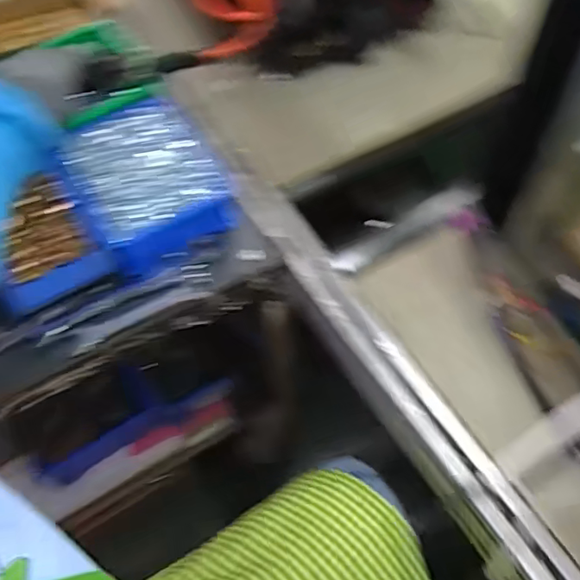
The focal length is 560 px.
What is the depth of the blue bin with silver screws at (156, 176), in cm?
66.9
